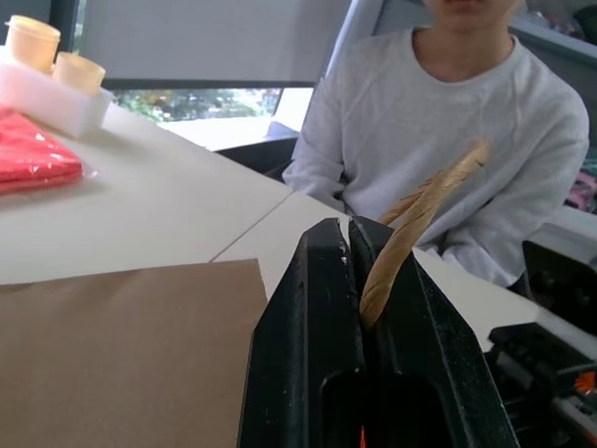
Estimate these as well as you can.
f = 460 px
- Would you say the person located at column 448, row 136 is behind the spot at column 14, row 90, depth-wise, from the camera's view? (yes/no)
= Yes
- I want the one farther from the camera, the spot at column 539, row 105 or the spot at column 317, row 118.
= spot at column 317, row 118
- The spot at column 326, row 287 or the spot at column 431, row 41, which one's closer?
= spot at column 326, row 287
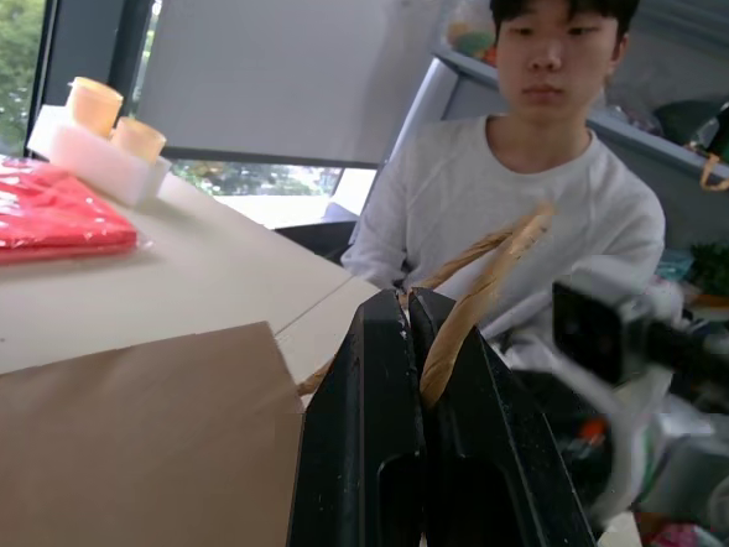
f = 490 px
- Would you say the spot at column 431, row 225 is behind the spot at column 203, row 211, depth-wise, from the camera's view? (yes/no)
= Yes
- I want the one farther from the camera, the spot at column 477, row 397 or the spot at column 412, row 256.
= spot at column 412, row 256
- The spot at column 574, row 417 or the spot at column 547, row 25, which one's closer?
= spot at column 574, row 417
